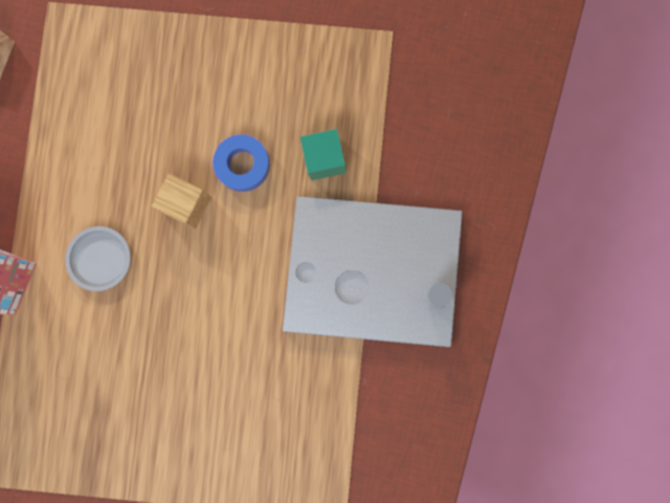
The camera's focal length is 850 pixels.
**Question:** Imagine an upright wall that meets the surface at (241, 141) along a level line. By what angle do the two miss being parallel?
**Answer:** 90 deg

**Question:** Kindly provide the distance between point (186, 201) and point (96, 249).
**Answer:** 0.13 meters

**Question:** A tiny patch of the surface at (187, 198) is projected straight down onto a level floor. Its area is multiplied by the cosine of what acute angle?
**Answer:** 0 deg

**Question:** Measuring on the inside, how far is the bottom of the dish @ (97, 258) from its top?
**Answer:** 0.01 meters

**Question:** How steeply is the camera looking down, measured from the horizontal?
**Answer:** 82 deg

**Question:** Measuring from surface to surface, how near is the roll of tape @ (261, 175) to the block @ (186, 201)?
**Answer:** 0.02 meters

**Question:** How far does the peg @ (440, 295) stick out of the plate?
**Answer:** 0.05 meters

